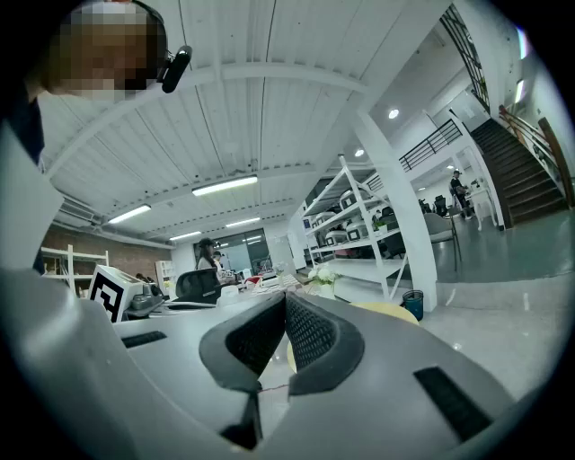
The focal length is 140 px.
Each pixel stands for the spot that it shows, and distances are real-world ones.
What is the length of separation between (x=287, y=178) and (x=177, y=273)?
5.341 metres

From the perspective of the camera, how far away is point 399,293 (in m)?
1.397

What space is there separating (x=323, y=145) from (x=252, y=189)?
6.468ft

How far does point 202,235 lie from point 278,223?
10.108 ft

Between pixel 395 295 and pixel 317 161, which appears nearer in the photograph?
pixel 395 295

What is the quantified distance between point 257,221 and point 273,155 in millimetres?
3150

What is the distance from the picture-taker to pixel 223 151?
1878 millimetres

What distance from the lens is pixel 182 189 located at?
2.285 m

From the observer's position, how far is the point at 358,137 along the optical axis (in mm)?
1546

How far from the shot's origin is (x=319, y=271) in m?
0.723

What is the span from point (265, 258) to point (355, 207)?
4.472 meters

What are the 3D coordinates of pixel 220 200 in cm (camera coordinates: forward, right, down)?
(338.1, -180.8, -69.8)

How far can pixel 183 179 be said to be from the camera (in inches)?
83.39

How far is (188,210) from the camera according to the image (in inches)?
128.78

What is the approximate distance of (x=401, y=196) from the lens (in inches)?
49.36

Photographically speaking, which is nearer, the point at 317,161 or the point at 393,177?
the point at 393,177

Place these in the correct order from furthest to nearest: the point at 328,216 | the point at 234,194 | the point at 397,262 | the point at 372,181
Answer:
1. the point at 372,181
2. the point at 234,194
3. the point at 328,216
4. the point at 397,262

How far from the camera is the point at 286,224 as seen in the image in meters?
5.560

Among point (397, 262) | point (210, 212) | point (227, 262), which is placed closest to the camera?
point (397, 262)

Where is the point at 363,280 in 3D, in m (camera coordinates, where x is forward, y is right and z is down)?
(2.388, 1.492, 1.070)

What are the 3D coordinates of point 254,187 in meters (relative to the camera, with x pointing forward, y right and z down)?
(3.250, -0.831, -0.985)

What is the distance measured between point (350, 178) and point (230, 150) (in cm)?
162.5

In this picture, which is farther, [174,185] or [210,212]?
[210,212]
